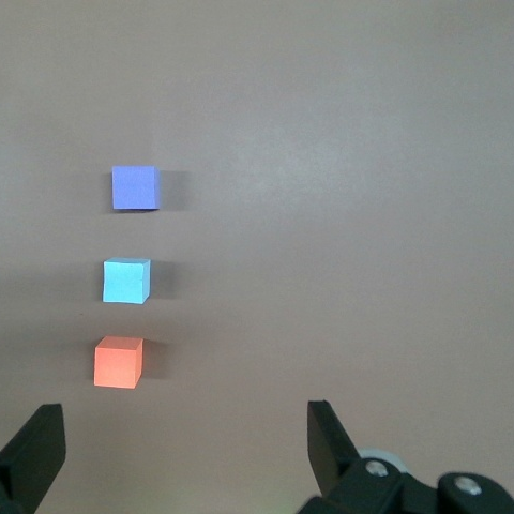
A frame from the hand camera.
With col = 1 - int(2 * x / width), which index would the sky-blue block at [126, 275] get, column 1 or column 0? Column 1.
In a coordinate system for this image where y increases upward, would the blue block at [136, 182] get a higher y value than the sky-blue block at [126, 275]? Yes.
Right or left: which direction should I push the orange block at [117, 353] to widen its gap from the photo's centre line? Left.
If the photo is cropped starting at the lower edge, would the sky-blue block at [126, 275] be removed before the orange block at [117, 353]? No.
